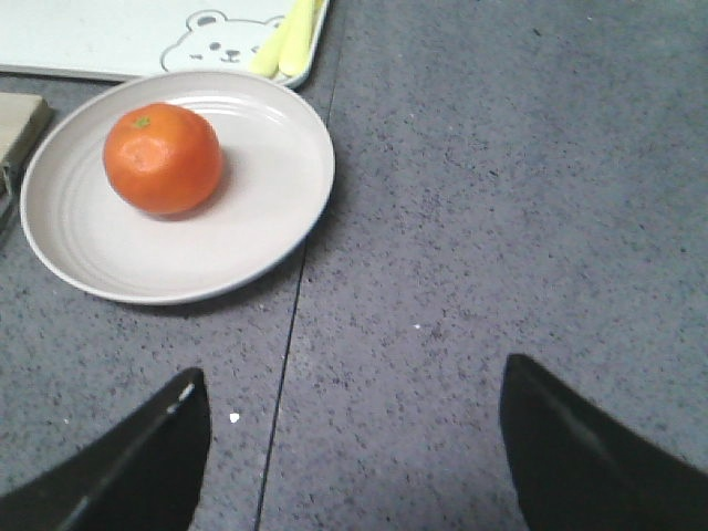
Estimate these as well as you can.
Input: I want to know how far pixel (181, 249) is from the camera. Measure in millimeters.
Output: 347 mm.
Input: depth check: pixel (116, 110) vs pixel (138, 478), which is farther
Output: Pixel (116, 110).
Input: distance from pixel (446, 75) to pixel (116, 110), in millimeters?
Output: 258 mm.
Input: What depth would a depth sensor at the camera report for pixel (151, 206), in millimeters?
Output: 340 mm.
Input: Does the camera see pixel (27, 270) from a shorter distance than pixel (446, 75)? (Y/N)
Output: Y.
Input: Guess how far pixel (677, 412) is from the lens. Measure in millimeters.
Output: 285 mm.
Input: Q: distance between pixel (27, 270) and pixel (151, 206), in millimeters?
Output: 87 mm.
